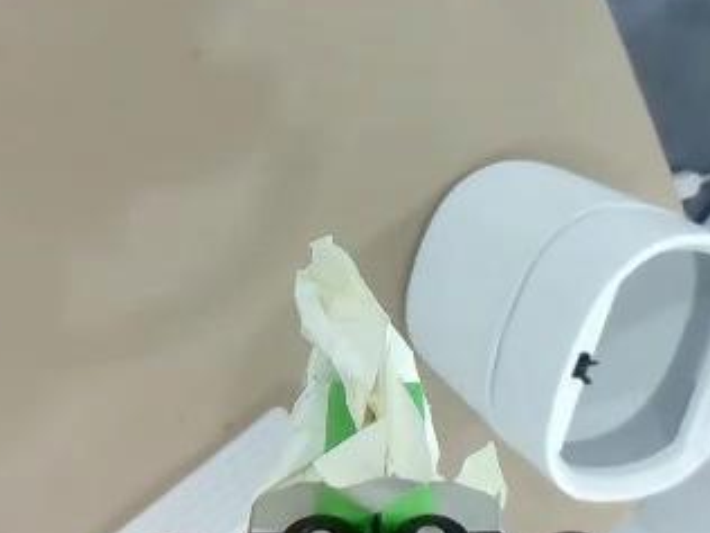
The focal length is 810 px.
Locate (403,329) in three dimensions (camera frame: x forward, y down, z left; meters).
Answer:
(0.451, 0.035, -0.026)

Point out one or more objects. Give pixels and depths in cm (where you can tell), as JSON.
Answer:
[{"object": "open white bin", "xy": [497, 291], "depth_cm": 36.4}, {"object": "crumpled paper", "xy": [353, 365]}]

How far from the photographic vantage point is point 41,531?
1.330ft

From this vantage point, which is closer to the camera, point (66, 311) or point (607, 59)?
point (66, 311)

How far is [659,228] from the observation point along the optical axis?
331 mm

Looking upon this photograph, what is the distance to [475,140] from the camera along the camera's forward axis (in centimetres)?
42.8

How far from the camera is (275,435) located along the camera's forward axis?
0.428m

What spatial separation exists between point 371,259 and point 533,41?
0.479 ft

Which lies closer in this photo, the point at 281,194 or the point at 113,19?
the point at 113,19

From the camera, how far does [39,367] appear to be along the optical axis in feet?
1.229

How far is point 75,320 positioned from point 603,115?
311 mm

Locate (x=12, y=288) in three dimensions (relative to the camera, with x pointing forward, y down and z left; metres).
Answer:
(0.357, 0.012, 0.159)

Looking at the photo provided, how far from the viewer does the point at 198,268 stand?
39.0cm

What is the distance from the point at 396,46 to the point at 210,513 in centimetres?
26.5

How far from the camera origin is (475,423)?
0.499 m

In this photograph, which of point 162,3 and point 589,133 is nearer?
point 162,3

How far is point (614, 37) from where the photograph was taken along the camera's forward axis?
1.448 feet

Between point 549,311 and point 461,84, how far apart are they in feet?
0.459
